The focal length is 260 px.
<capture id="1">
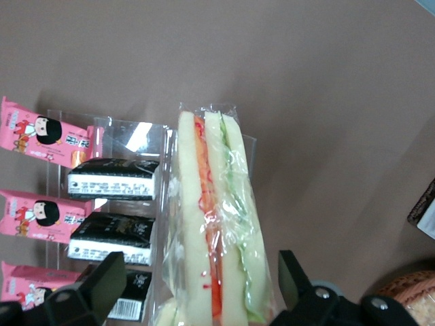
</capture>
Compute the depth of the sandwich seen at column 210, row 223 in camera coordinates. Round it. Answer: It's roughly 15 cm from the lens.
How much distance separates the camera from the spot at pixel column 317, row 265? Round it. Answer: Approximately 41 cm.
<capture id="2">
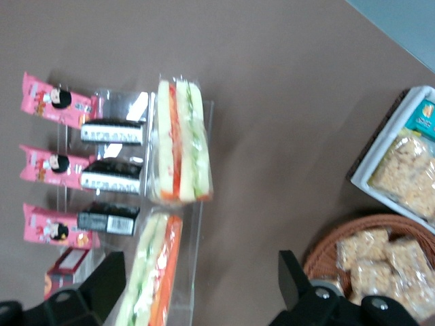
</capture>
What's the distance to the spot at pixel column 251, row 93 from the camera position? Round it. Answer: Around 46 cm.
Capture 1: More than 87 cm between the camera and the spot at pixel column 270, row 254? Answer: No.
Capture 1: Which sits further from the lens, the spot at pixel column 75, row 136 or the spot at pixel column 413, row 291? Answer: Probably the spot at pixel column 413, row 291.
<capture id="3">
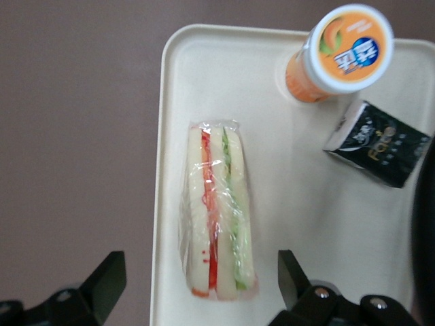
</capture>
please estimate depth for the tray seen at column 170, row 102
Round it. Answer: Around 25 cm.
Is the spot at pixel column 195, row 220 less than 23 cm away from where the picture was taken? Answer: Yes.
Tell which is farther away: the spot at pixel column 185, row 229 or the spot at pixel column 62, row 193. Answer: The spot at pixel column 62, row 193 is the farther one.
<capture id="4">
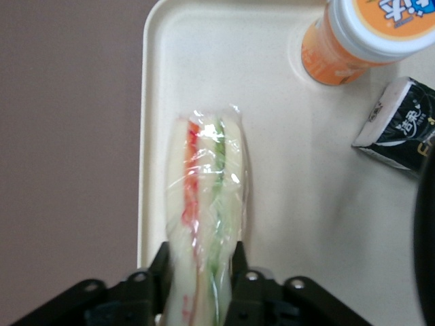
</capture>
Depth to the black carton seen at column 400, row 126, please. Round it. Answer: I'd say 17 cm.
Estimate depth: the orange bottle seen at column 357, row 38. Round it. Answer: The orange bottle seen at column 357, row 38 sits about 12 cm away.
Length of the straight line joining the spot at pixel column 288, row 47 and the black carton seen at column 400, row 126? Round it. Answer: Roughly 9 cm.
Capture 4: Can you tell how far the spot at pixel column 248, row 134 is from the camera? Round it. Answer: 20 cm, roughly.
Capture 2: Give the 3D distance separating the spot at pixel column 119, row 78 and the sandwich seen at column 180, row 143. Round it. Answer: It comes to 26 cm.
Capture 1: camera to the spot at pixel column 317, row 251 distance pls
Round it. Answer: Around 40 cm.
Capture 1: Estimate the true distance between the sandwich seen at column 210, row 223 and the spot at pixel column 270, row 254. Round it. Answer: approx 28 cm
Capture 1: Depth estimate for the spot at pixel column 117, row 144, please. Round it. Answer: The depth is 35 cm.
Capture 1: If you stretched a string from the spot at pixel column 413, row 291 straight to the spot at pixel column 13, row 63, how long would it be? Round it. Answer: 61 cm or so.
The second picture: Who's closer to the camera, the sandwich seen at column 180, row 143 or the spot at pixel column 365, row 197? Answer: It looks like the sandwich seen at column 180, row 143 is nearer.
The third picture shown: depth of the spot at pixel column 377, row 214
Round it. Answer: About 26 cm from the camera.
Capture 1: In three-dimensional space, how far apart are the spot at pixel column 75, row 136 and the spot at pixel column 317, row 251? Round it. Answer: That's roughly 37 cm.
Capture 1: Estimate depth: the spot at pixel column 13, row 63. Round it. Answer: I'd say 34 cm.
